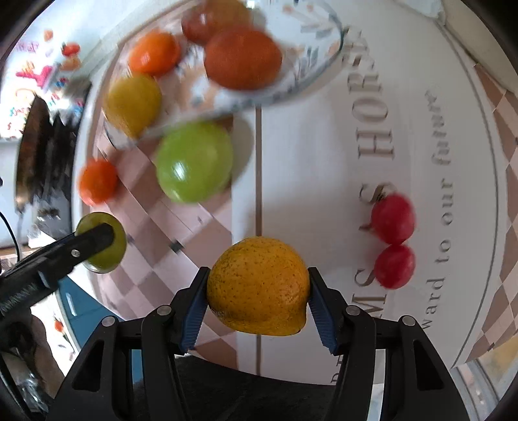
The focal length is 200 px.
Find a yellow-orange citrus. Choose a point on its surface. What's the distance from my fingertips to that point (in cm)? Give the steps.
Where the fingertips would meet: at (259, 275), depth ≈ 12.9 cm
Yellow-orange citrus: at (259, 285), depth ≈ 8.9 cm
Ahead = object depth − fingertip depth = 8.9 − 12.9 = -4.0 cm
Right of the fingertips ≈ 0.0 cm
Down from the fingertips ≈ -0.6 cm
Straight-line distance = √(ahead² + right² + down²) = √((-4.0)² + 0.0² + (-0.6)²) = 4.0 cm
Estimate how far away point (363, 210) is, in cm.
12.5
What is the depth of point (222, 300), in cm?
9.2
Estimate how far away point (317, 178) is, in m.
0.13
